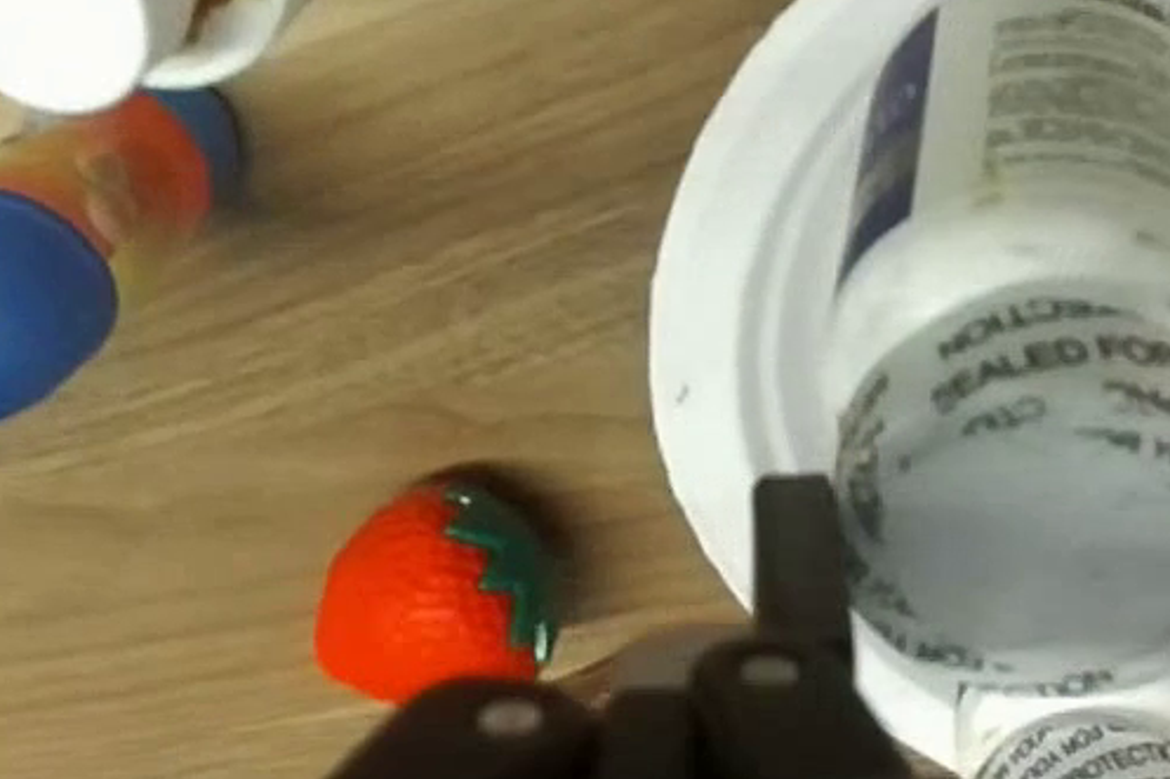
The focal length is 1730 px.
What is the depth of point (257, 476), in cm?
36.7
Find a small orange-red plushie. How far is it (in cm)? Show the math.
Location: (434, 608)
Edges: (319, 607), (551, 567)
Size in pixels = sqrt((551 - 319)**2 + (607 - 567)**2) = 235 px
Actual size ~ 4.5 cm
Depth = focal length * actual size / size in pixels = 1730 * 4.5 / 235 = 33.1 cm
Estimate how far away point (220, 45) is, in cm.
21.3
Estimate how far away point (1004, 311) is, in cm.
15.7
